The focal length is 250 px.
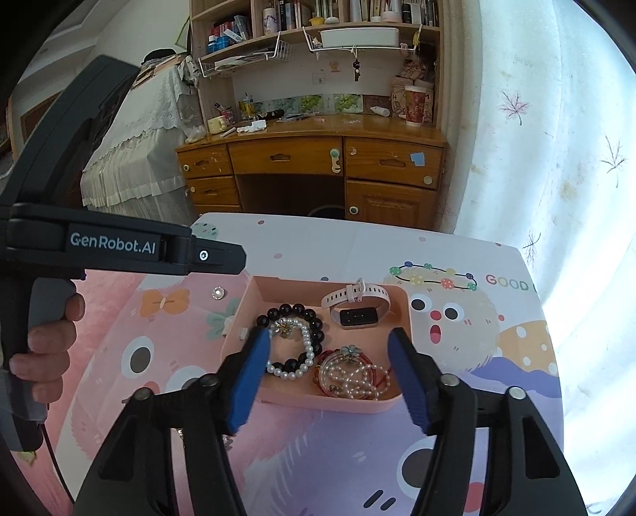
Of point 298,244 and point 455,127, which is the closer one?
point 298,244

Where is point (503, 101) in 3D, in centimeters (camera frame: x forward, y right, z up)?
(26.9, 31.3, 30.9)

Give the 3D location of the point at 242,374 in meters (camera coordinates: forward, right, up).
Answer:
(0.078, -0.031, -0.036)

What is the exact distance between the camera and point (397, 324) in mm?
270

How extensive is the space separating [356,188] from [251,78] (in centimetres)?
101.6

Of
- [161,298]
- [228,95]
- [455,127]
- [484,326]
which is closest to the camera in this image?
[484,326]

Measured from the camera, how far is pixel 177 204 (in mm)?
1127

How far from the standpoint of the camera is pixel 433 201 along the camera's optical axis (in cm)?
79.8

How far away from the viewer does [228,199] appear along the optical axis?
105.9 cm

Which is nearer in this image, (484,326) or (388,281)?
(484,326)

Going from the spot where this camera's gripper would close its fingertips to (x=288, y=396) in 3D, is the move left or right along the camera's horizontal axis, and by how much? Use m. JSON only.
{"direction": "left", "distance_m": 0.034}

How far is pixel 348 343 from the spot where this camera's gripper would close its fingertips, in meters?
0.139

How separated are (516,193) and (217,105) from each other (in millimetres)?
1424

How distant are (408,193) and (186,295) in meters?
0.762

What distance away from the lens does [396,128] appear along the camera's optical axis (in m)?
0.745

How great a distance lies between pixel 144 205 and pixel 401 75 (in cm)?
155.0

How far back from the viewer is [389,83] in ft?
3.026

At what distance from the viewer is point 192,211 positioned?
1.236 meters

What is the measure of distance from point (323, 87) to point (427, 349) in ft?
4.410

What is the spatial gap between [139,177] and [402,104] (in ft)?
4.613

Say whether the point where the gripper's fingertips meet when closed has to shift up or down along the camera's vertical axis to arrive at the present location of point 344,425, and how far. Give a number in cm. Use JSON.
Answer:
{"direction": "down", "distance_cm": 10.7}

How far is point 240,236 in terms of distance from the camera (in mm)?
422

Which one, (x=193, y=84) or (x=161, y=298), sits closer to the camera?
(x=161, y=298)

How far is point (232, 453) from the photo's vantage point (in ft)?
0.573

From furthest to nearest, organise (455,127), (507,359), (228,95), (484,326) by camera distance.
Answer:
(228,95) > (455,127) > (484,326) > (507,359)

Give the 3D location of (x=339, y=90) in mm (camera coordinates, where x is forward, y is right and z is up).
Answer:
(1025, 57, 966)

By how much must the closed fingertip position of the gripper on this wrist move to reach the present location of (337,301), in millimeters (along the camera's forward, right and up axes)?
(114, 8, 8)
